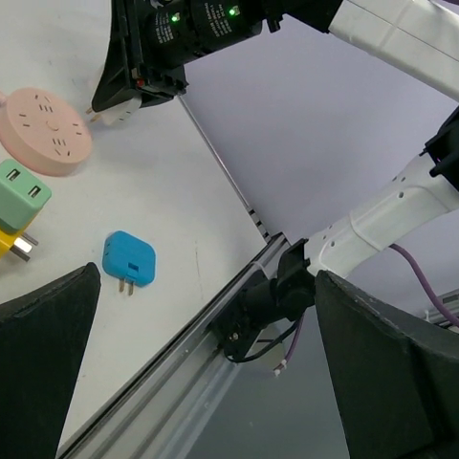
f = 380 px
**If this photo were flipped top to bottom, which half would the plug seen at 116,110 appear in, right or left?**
left

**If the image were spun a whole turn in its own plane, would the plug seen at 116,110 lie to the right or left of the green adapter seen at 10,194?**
right

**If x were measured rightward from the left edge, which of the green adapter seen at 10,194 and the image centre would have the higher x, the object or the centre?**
the centre

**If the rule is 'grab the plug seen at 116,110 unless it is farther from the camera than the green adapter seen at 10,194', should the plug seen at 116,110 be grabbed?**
no

